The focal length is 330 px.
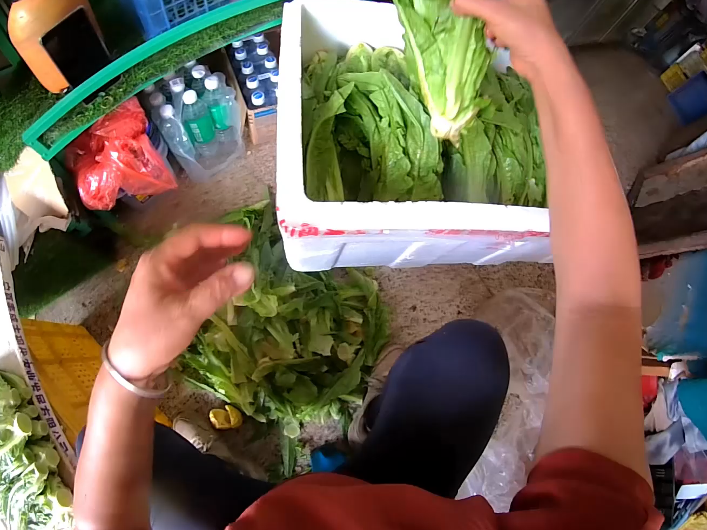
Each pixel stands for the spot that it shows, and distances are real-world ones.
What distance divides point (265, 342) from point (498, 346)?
43.1 centimetres

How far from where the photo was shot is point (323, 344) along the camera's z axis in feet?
2.21

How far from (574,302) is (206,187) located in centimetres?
82.6

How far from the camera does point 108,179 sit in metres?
0.52

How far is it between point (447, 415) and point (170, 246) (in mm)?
343

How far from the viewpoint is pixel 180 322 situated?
0.629ft

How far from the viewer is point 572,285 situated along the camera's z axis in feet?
0.78

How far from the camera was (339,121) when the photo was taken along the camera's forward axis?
473mm

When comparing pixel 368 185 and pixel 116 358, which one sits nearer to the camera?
pixel 116 358

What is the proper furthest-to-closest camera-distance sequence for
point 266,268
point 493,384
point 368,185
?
point 266,268 → point 368,185 → point 493,384

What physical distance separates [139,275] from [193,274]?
0.06 meters

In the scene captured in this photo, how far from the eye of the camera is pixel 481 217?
363 mm

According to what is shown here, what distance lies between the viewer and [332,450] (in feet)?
2.22

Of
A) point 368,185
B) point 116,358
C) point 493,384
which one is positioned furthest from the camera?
point 368,185

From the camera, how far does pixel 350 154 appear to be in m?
0.48

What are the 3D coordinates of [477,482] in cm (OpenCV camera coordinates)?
(31.1, 52.7, 64.6)

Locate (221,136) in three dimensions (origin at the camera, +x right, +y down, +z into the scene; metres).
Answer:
(-0.354, -0.356, 0.809)

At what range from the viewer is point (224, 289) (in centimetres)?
20.9

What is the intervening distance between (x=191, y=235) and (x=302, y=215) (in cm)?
13.4

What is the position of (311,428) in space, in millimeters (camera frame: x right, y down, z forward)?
(-94, 376, 696)

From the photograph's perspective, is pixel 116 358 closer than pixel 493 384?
Yes

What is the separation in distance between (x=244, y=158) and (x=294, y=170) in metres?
0.56
